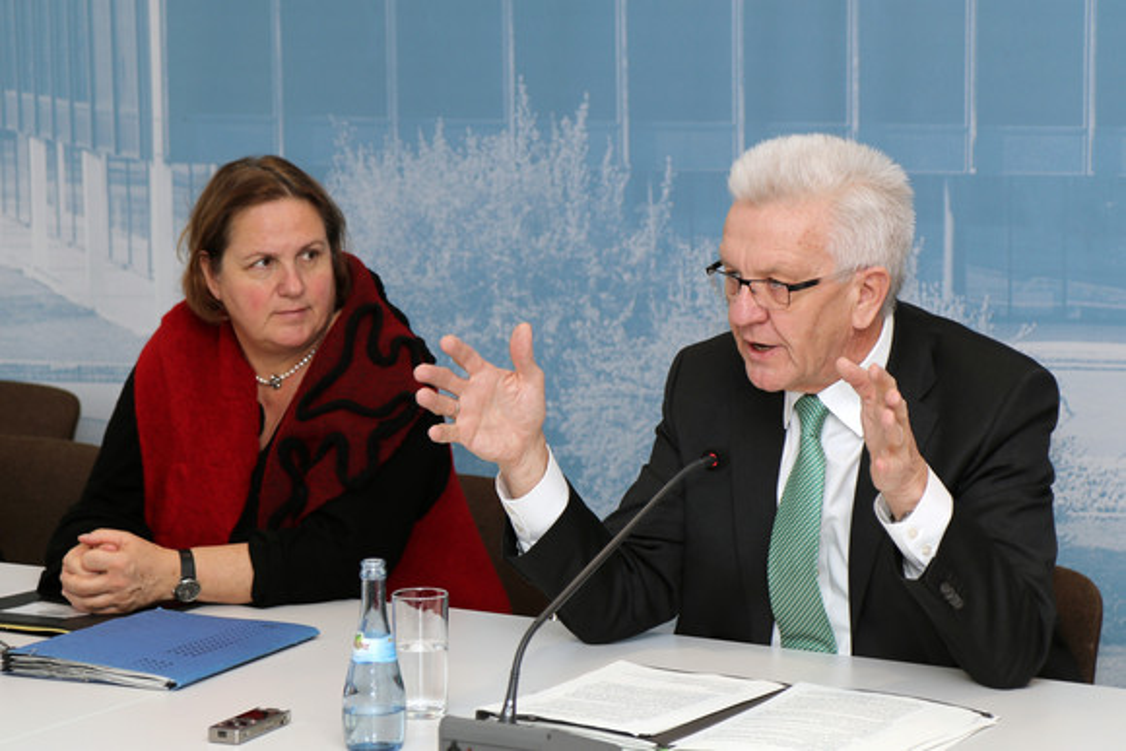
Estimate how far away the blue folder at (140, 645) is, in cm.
402.2
